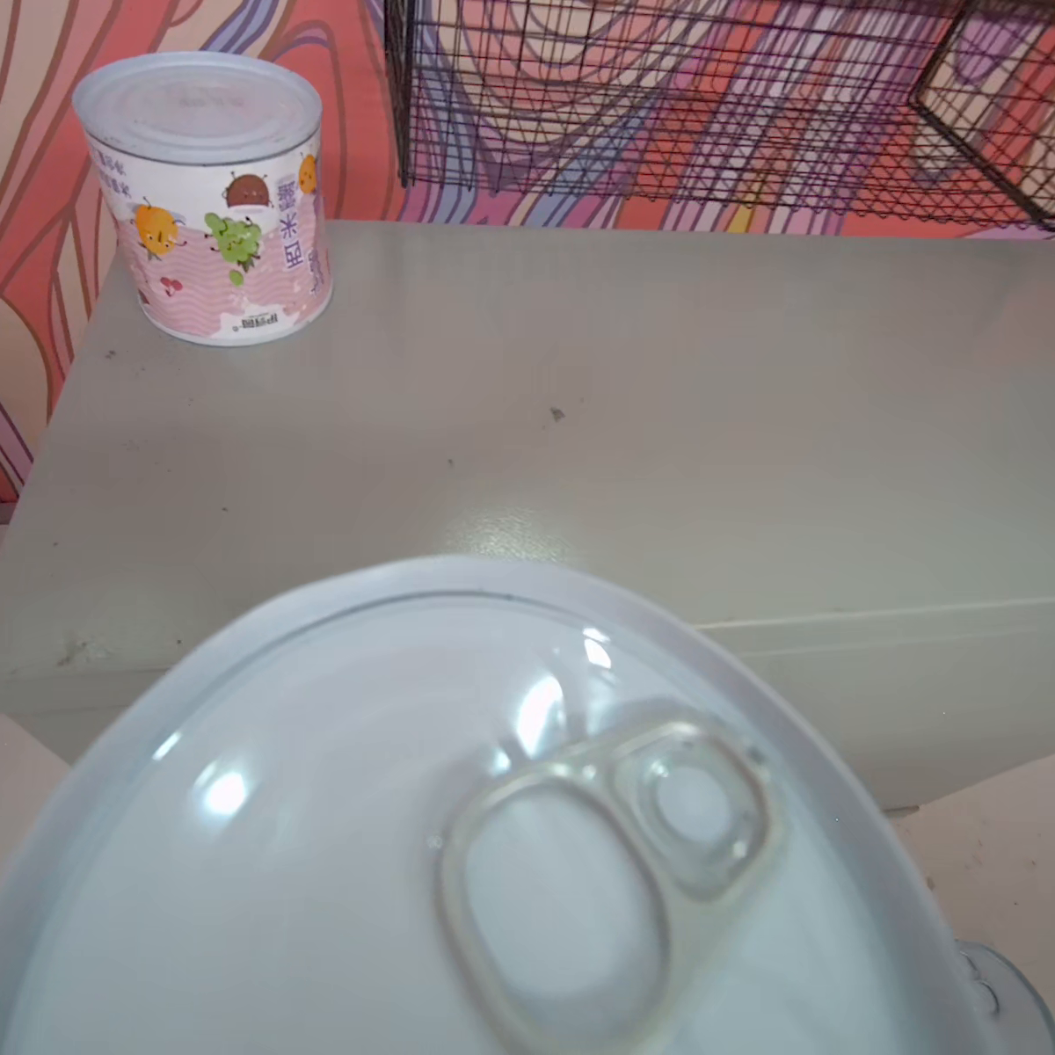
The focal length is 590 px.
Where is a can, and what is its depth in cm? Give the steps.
Pixel: (203, 126)
Endpoints: (106, 204), (320, 193)
Apparent size = √((320 - 106)² + (204 - 193)²) = 214 px
Actual size ≈ 6.7 cm
Distance = focal length × actual size / apparent size = 590 × 6.7 / 214 = 18.5 cm
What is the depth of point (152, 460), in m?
0.183
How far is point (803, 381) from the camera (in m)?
0.237
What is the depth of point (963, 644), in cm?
19.6
